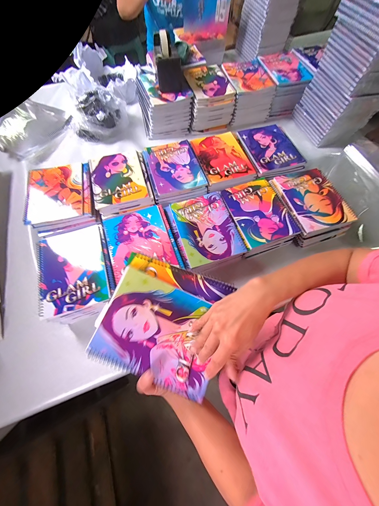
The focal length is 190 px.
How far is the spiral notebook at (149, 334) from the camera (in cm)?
31.7
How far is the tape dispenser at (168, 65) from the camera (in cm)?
65.2
